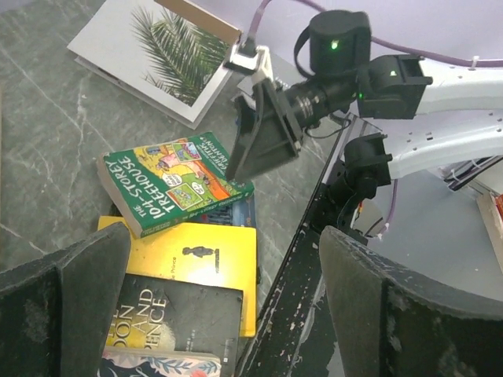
If you scatter-plot the objects' pixel coordinates on matplotlib's default y-up axes without inverting them, which of the green book at pixel <165, 184> or the yellow book at pixel <195, 253> is plotted higher?
the yellow book
Should an alarm that triggers when the yellow book at pixel <195, 253> is right of the gripper in the camera view stay silent?
yes
